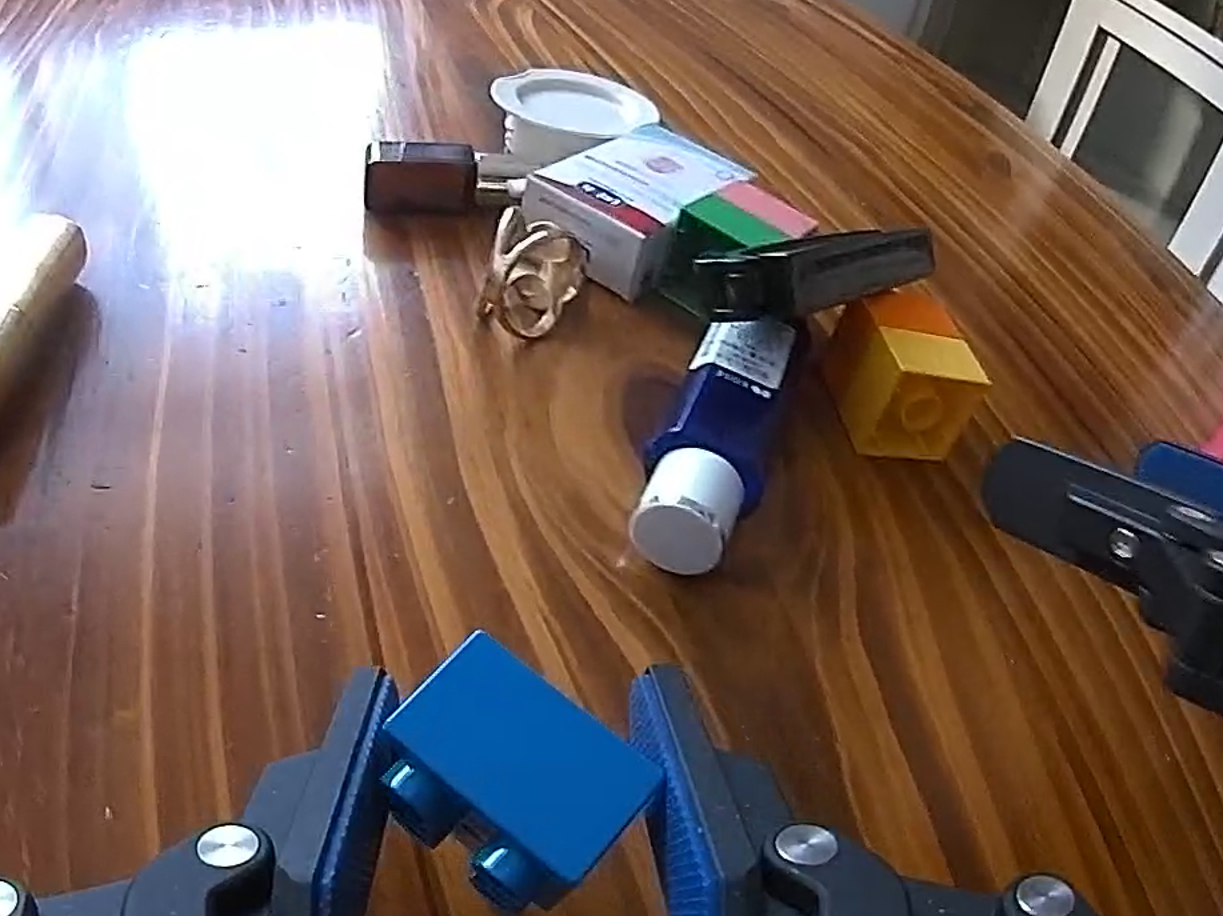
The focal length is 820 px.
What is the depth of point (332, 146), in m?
0.293
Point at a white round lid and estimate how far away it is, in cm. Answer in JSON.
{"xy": [687, 511], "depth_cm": 16.6}
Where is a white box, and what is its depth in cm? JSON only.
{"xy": [620, 199], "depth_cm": 23.7}
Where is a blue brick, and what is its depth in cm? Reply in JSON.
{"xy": [502, 758], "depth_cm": 9.6}
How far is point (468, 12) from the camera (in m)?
0.436
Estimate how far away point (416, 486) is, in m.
0.187
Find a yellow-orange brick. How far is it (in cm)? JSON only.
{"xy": [902, 374], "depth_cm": 19.2}
